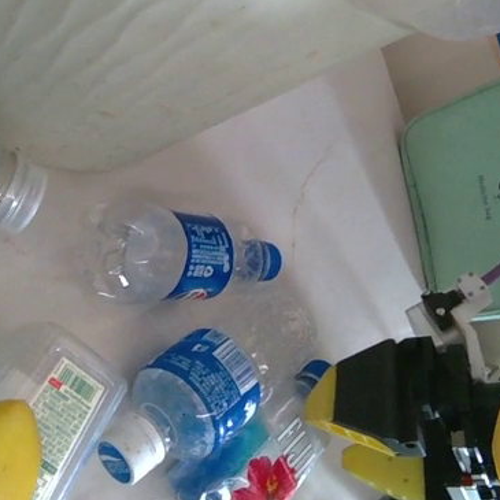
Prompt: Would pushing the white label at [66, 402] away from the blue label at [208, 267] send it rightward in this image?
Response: no

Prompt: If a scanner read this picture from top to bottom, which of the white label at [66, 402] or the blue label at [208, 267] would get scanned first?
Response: the blue label

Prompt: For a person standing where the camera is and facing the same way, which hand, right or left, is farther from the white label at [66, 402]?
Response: right

